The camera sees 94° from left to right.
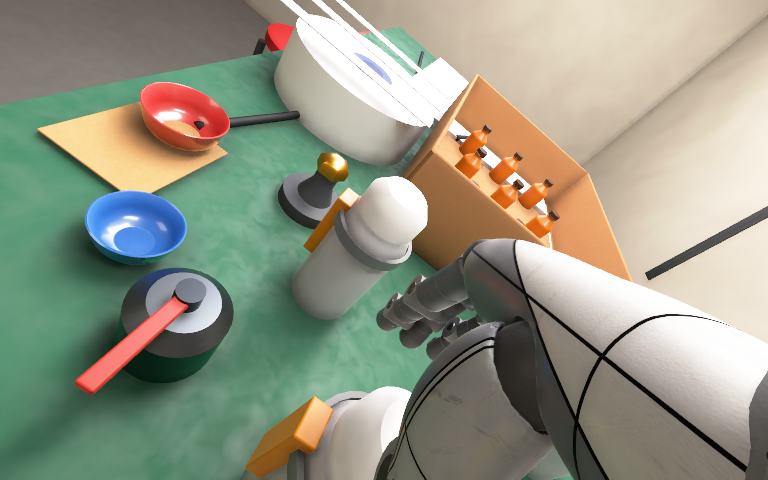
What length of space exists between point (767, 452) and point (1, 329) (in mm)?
441

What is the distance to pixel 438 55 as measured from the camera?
2.608 meters

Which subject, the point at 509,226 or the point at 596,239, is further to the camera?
the point at 596,239

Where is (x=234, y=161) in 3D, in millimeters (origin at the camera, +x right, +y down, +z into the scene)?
(-234, -123, 566)

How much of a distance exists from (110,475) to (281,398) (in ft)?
0.491

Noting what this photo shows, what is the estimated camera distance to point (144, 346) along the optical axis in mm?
269

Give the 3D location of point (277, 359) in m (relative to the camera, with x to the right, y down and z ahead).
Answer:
(-0.122, 0.136, 0.414)

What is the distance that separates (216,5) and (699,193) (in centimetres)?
305.1

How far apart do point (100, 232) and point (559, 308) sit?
445 mm

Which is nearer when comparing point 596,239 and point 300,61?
point 300,61

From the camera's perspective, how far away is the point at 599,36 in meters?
2.280

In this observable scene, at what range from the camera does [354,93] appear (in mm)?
683

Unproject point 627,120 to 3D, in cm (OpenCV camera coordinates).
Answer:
(166.1, -81.5, 247.1)

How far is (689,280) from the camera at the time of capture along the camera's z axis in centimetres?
132.8

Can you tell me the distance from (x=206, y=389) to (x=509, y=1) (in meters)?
2.764

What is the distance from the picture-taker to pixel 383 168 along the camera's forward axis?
2.706 feet

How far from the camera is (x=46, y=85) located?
136.9 centimetres

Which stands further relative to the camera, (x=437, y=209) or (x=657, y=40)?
(x=657, y=40)

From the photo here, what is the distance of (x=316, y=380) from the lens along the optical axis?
42.5cm

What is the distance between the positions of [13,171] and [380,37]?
2.503 ft

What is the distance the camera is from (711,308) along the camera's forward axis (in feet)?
3.914

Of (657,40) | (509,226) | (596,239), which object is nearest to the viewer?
(509,226)

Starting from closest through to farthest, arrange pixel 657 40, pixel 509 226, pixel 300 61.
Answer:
pixel 509 226 < pixel 300 61 < pixel 657 40
